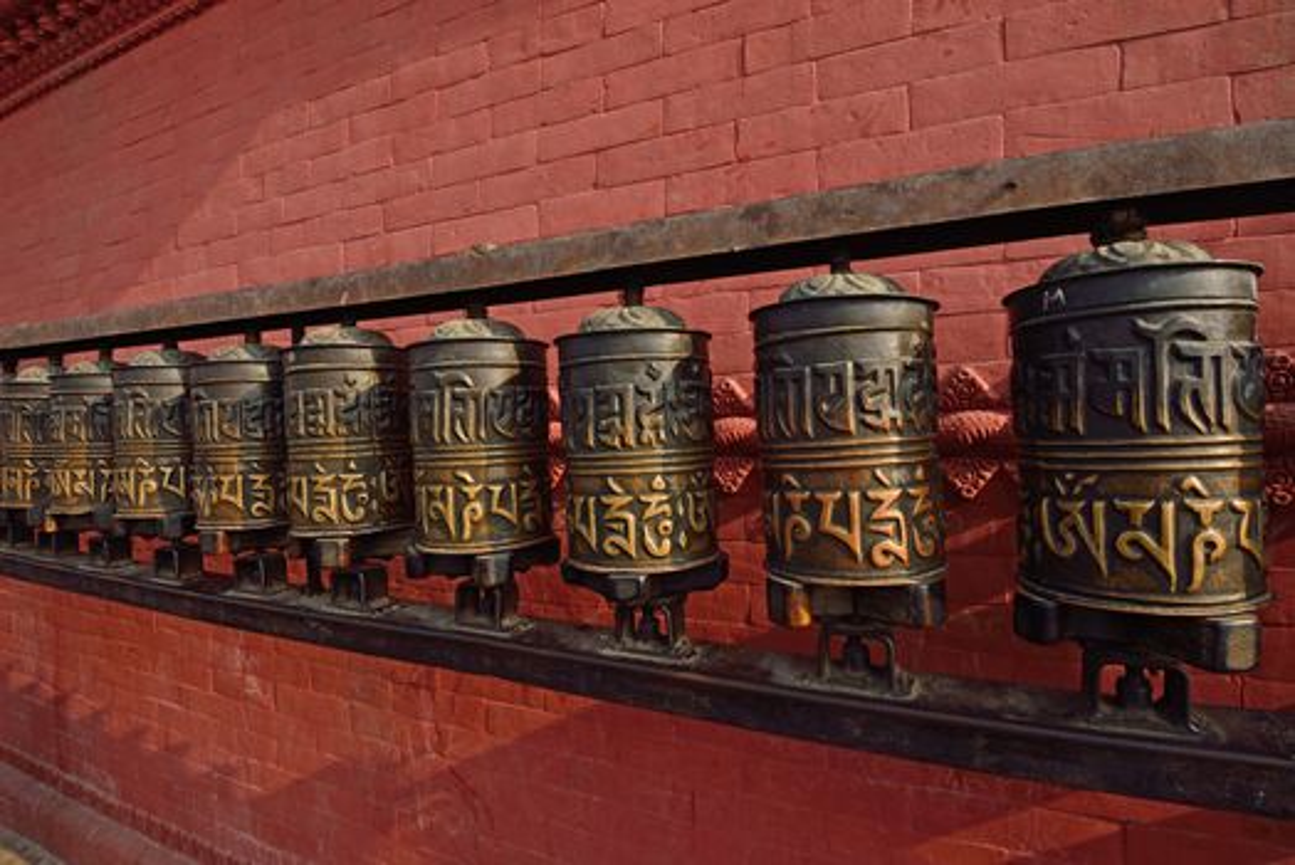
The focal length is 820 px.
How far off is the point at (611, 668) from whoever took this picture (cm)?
Approx. 75.2 centimetres.
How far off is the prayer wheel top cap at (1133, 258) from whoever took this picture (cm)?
Approx. 55.0 centimetres.
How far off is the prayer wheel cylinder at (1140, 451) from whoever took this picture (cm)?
Approx. 54.0 centimetres.
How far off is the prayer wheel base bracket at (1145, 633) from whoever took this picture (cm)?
Approx. 56.1 centimetres.
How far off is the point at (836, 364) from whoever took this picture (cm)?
Approx. 62.7 centimetres.
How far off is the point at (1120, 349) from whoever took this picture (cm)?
Approx. 54.4 centimetres.
